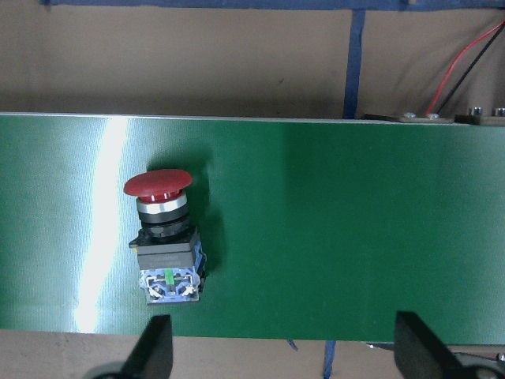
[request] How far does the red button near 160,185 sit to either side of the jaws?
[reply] left: 6.4 cm
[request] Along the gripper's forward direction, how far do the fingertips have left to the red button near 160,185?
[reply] 5.2 cm
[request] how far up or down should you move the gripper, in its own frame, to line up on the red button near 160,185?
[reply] up: 5.4 cm
